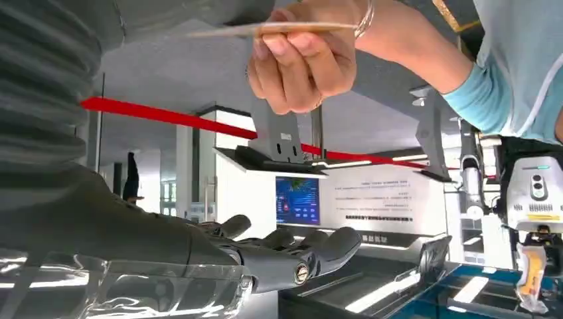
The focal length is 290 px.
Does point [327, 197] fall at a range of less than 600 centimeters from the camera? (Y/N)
N.
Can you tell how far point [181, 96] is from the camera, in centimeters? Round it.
311
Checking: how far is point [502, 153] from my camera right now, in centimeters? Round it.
159
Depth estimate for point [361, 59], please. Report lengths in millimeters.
2430
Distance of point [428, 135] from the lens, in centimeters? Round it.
303
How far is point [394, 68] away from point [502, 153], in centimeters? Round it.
132
